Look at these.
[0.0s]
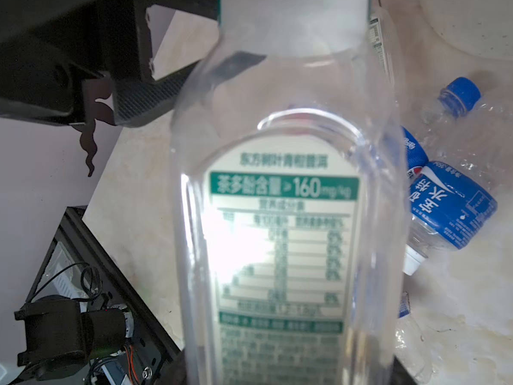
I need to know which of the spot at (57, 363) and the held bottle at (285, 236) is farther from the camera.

The spot at (57, 363).

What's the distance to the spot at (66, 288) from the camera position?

60.5 centimeters.

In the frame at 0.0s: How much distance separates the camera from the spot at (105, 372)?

48.5 centimeters.

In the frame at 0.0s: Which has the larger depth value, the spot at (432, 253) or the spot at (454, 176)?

The spot at (432, 253).

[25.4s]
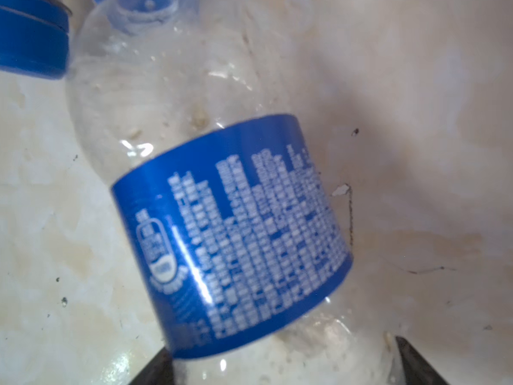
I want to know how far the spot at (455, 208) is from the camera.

9.7 centimeters.

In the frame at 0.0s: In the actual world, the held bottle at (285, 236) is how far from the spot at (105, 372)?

55.9 centimeters.

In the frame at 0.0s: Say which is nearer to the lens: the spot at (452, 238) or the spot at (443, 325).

The spot at (452, 238).

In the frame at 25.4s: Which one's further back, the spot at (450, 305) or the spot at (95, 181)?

The spot at (95, 181).

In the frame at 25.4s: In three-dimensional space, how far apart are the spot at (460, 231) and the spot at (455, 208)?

0.8 centimeters.

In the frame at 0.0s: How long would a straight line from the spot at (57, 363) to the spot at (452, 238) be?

44.8 centimeters.

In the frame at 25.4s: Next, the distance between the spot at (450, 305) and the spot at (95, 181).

15.6 centimeters.

